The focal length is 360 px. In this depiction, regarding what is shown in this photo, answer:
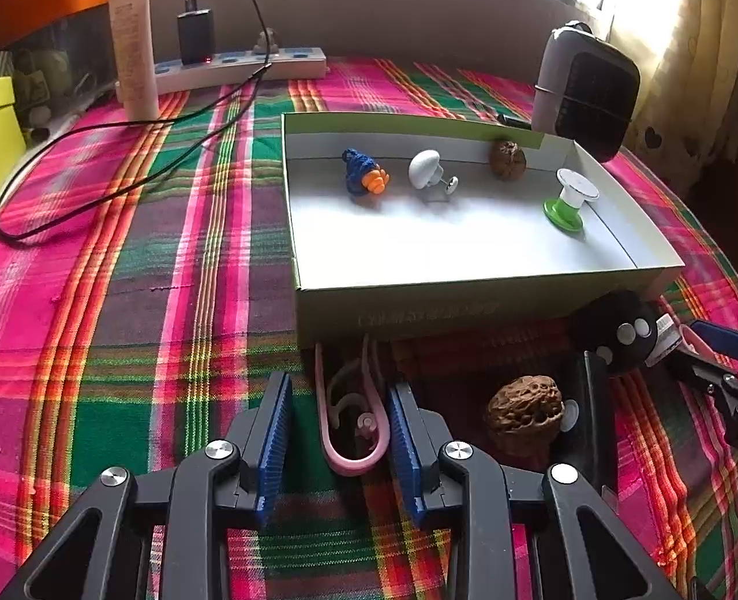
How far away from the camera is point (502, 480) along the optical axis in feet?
0.225

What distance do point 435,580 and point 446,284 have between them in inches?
3.99

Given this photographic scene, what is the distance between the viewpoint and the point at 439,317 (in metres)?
0.135

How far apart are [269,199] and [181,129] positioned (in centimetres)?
14.2

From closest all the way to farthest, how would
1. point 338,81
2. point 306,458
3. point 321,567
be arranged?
point 321,567 < point 306,458 < point 338,81

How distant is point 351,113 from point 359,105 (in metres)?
0.110

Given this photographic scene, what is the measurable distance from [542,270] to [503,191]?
74 millimetres

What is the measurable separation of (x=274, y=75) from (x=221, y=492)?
401 millimetres

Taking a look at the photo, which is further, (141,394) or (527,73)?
(527,73)

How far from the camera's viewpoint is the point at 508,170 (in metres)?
0.229

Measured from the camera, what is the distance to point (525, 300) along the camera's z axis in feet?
0.457

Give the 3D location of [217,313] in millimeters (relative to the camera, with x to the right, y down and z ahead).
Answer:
(-64, 6, 142)

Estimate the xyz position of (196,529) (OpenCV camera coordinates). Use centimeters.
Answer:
(-3.1, 4.4, 5.1)

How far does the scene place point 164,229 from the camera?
16.9cm

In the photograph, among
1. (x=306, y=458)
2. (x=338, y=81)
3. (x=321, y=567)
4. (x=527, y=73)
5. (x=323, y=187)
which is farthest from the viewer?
(x=527, y=73)

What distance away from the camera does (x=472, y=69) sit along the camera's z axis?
1.738ft

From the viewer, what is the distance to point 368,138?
218 mm

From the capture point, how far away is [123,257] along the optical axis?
153 millimetres

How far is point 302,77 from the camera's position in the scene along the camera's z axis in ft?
1.117

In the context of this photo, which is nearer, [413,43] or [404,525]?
[404,525]

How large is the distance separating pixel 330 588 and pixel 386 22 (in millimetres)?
654

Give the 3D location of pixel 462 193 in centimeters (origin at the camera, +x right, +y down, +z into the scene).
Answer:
(6.1, -6.8, 21.8)

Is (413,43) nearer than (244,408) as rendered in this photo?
No
